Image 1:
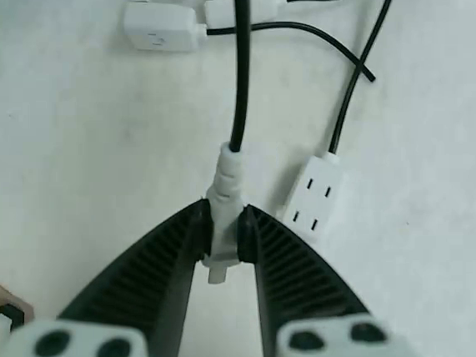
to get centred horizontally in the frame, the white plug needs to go right.
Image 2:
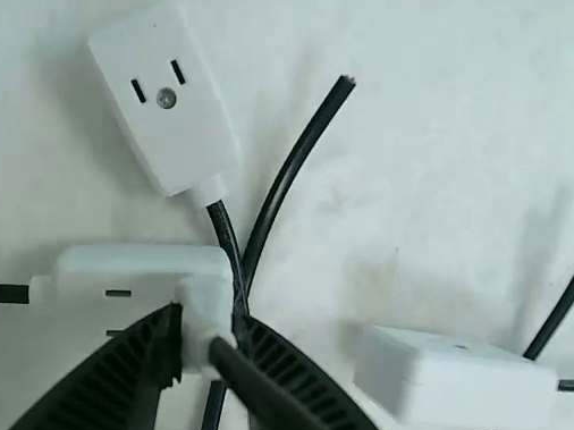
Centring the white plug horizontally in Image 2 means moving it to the right.
